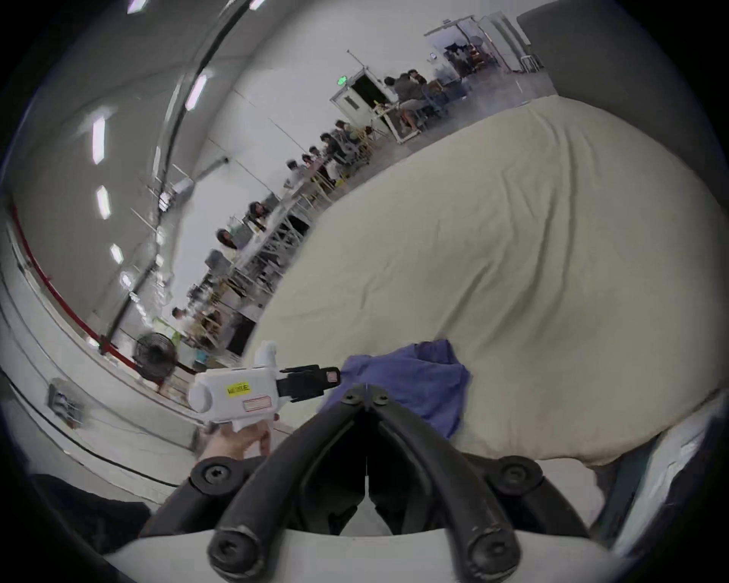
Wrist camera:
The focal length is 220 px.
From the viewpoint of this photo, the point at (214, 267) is 272.1 centimetres away.
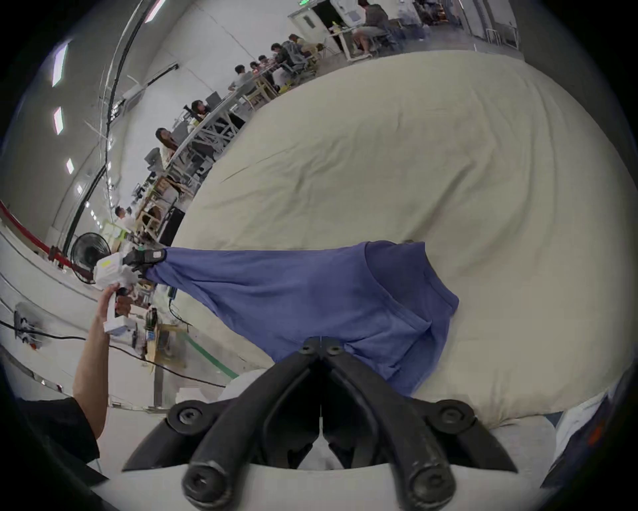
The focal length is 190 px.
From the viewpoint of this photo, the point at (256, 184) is 51.9 centimetres away.
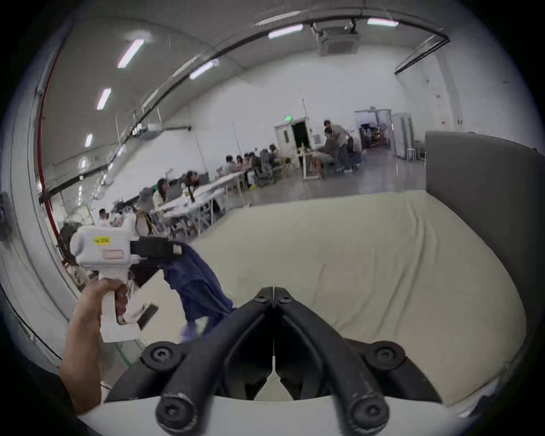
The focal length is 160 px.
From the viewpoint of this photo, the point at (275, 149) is 568.8 centimetres away.
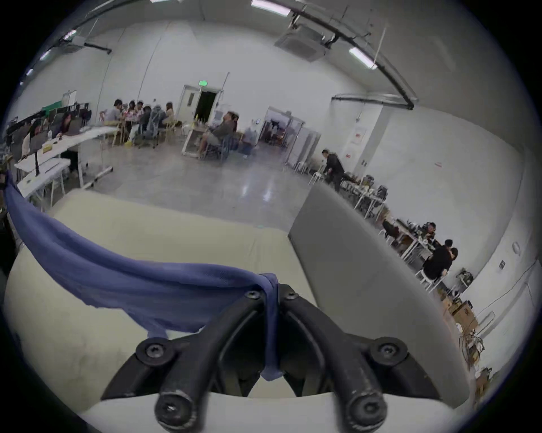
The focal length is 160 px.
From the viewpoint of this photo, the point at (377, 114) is 507.9 centimetres away.
